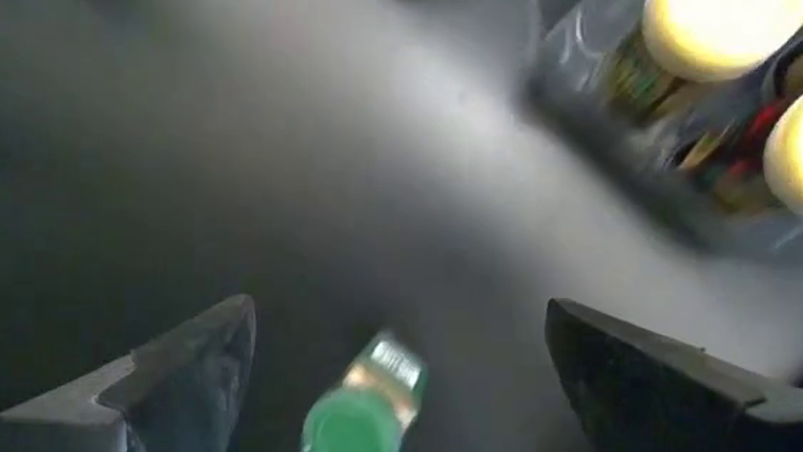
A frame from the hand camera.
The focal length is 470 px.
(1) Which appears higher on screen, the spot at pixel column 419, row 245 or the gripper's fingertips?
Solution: The spot at pixel column 419, row 245 is higher in the image.
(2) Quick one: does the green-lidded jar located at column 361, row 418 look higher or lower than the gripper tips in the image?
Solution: The green-lidded jar located at column 361, row 418 is lower in the image.
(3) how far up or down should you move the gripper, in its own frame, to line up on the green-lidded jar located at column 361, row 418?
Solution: Move the gripper 92 millimeters down.
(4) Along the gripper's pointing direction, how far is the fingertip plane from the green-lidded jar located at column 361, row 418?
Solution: The green-lidded jar located at column 361, row 418 is 68 millimeters ahead.
